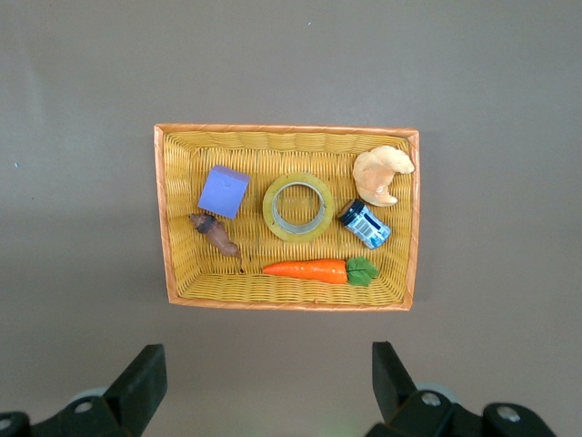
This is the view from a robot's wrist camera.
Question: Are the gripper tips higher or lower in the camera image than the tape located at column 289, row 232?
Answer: In the camera image, the gripper tips appear lower than the tape located at column 289, row 232.

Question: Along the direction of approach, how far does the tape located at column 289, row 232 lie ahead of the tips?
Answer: That'd be 0.398 m.

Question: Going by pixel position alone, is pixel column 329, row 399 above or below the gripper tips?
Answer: In the camera image, pixel column 329, row 399 is below the gripper tips.

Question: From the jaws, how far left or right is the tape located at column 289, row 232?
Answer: Roughly 0.009 m to the right for the tape located at column 289, row 232.

